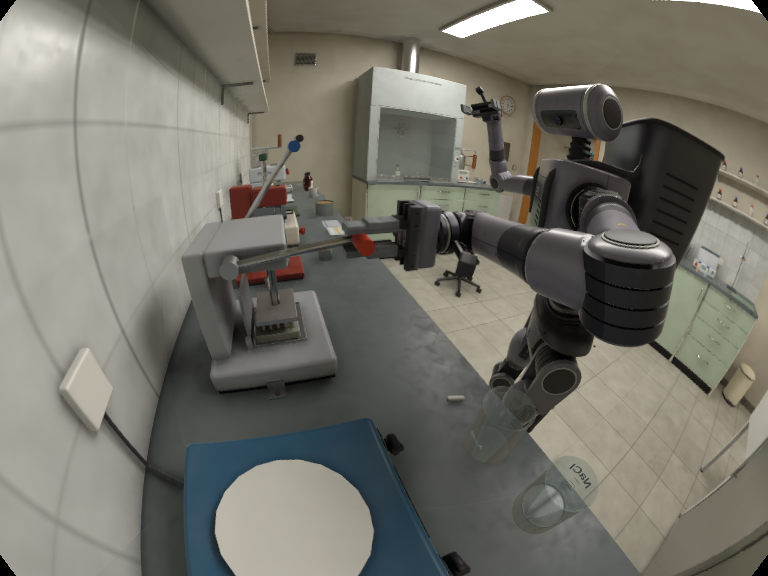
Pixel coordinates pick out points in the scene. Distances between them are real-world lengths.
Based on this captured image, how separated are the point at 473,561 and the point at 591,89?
2.650 feet

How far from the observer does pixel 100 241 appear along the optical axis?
0.801ft

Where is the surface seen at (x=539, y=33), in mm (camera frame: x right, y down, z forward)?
(1414, -2314, 1524)

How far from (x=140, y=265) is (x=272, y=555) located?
0.485m

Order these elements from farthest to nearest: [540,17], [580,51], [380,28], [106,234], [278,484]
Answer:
[380,28] > [580,51] > [540,17] > [106,234] > [278,484]

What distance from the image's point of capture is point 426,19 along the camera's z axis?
176.5 cm

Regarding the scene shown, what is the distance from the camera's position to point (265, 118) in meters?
2.444

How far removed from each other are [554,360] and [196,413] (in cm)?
77.8

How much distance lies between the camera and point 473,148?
11.355 feet

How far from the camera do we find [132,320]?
325 millimetres

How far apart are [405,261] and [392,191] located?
2575 millimetres

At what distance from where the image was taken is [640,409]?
4.206 feet

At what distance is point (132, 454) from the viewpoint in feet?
0.748

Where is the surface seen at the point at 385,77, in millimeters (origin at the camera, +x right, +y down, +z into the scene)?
(15, -2049, 2212)

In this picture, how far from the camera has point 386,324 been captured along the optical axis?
2.033ft

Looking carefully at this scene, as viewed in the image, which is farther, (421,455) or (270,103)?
(270,103)

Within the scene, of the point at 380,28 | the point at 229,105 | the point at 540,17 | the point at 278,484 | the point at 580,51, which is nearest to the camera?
the point at 278,484

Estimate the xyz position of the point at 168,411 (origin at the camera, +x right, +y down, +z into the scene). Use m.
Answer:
(-0.363, 0.208, 0.344)

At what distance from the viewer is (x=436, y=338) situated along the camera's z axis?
585mm

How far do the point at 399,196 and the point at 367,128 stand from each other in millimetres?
789

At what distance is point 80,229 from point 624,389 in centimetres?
266.1

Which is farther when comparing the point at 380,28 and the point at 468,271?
the point at 380,28

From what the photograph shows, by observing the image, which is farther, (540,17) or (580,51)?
(580,51)
